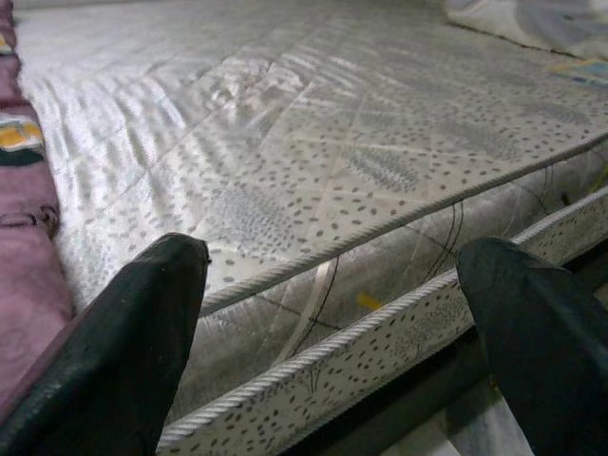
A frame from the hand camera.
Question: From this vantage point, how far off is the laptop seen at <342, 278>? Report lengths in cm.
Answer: This photo doesn't show any laptop.

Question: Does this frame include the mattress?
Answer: Yes

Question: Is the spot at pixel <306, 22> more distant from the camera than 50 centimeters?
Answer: Yes

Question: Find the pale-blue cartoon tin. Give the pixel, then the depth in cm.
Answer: The camera can't see the pale-blue cartoon tin from here.

